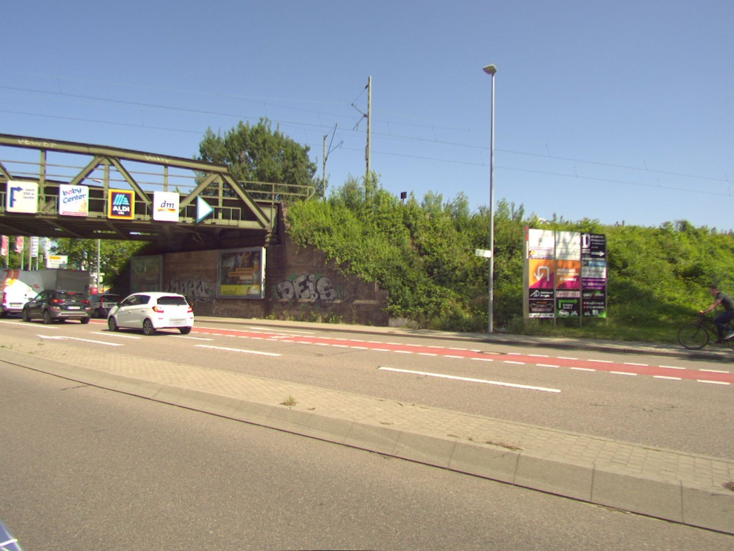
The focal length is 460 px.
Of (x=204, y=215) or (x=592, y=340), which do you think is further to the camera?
(x=204, y=215)

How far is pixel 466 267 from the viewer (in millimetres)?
23649

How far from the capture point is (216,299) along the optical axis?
2738cm

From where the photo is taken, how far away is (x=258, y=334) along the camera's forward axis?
1794 centimetres

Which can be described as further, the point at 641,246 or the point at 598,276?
the point at 641,246

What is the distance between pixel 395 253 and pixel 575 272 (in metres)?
8.33

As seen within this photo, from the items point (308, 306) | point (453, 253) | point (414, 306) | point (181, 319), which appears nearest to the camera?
point (181, 319)

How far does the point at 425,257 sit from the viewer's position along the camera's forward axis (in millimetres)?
23856

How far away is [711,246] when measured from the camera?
33.6m

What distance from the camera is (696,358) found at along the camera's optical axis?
12.5 metres

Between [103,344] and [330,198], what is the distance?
1630 centimetres

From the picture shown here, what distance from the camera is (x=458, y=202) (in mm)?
28434

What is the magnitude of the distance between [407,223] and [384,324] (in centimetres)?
754

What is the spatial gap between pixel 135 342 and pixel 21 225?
19.6 metres

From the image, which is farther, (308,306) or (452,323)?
(308,306)

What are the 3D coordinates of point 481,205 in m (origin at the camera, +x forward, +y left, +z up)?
(29.77, -7.25, 4.33)

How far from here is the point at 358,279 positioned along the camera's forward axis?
2180 centimetres

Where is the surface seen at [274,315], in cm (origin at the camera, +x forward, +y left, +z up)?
(2460, 504, -212)

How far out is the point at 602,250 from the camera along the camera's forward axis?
63.9 feet

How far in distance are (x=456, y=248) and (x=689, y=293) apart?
1350cm

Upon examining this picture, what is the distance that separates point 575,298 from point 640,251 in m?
15.1

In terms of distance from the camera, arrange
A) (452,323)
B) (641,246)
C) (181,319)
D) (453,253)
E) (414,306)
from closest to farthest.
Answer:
(181,319), (452,323), (414,306), (453,253), (641,246)

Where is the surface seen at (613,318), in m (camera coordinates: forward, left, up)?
(20.28, -10.42, -1.79)
